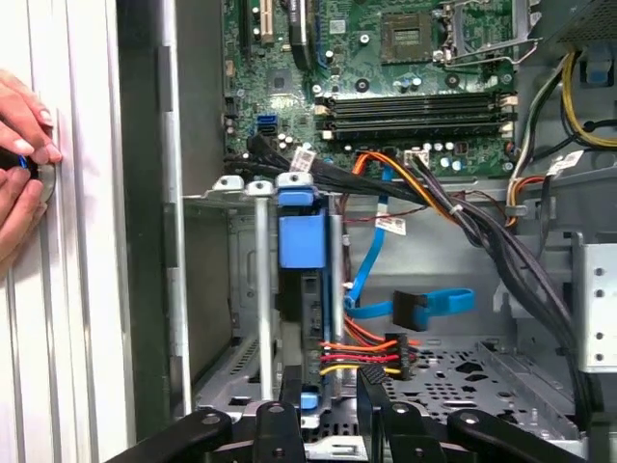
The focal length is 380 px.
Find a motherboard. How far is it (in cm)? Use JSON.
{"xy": [339, 77], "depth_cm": 32.8}
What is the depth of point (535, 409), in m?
0.223
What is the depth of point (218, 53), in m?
0.323
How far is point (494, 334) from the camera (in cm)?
33.9
